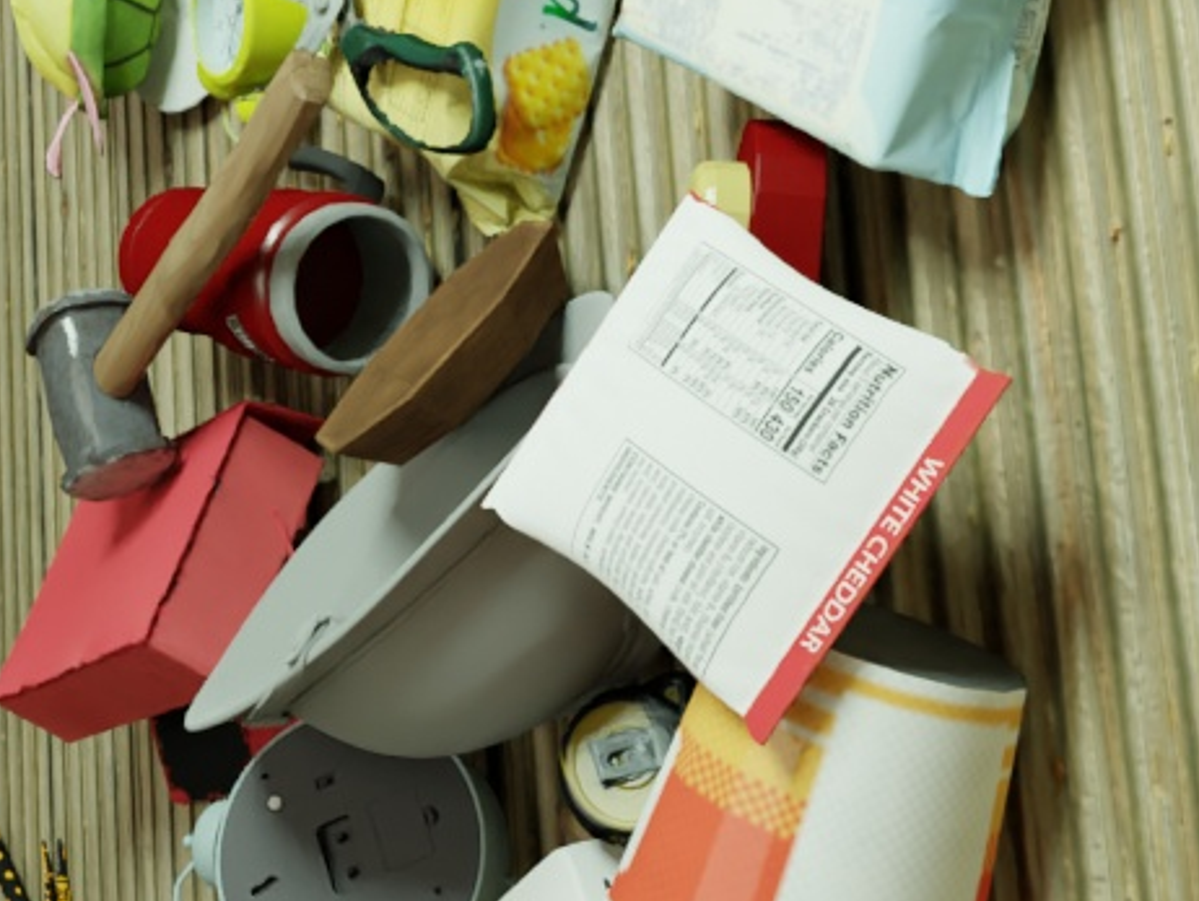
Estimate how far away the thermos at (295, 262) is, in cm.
114.7
